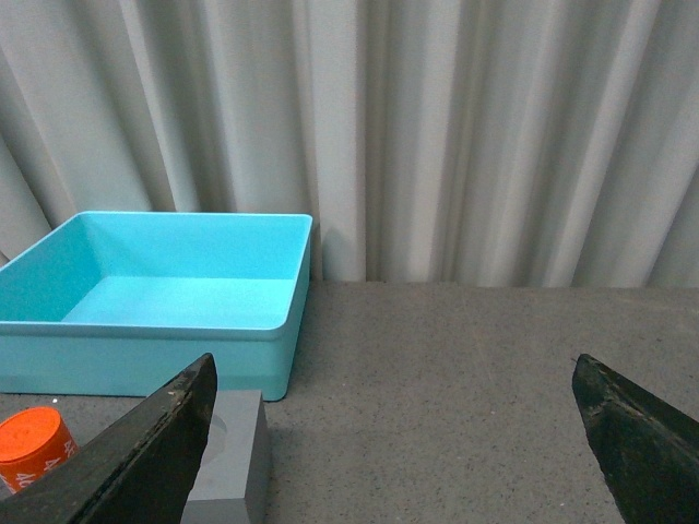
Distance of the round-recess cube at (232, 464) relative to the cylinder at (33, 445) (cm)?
13.8 cm
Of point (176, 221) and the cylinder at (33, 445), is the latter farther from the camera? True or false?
false
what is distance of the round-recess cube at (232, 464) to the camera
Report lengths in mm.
287 mm
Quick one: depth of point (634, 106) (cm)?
52.4 cm
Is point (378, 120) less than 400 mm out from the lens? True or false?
false
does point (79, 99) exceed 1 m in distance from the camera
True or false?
false
